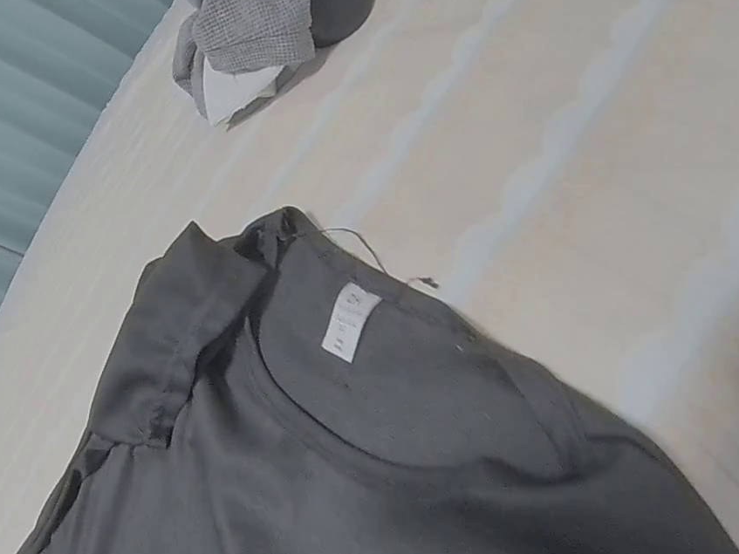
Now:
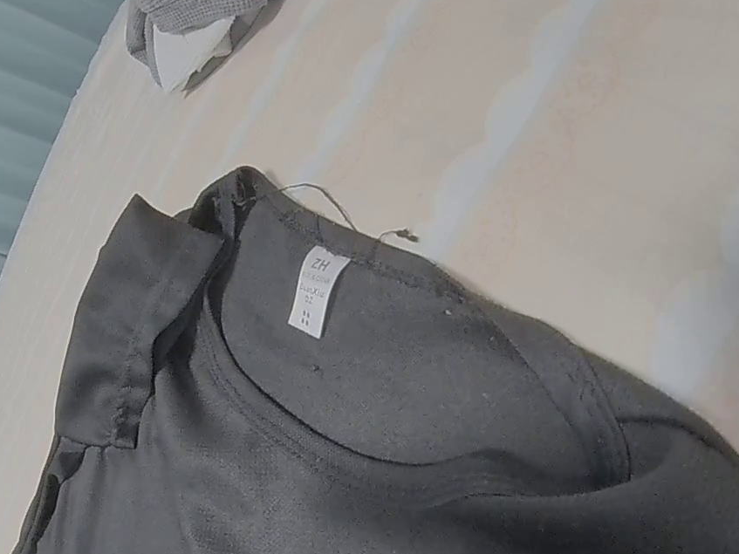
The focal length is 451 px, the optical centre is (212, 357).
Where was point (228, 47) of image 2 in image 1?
[273, 90]
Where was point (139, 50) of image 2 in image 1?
[183, 78]
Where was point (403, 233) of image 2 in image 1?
[426, 280]
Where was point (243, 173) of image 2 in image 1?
[288, 212]
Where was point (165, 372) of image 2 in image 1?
[204, 381]
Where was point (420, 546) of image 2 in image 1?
[429, 532]
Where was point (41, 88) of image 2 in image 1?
[65, 95]
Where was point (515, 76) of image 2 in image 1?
[529, 158]
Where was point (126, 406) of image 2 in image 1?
[162, 410]
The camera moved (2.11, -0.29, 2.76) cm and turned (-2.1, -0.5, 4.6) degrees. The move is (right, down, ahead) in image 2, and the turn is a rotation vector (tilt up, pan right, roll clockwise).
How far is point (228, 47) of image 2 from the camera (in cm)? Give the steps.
In image 1: (273, 90)
Lens distortion: too large to triangulate
Depth by eye ≈ 27.3 cm
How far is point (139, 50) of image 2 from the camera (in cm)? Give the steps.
In image 1: (183, 78)
Lens distortion: too large to triangulate
Depth by eye ≈ 39.1 cm
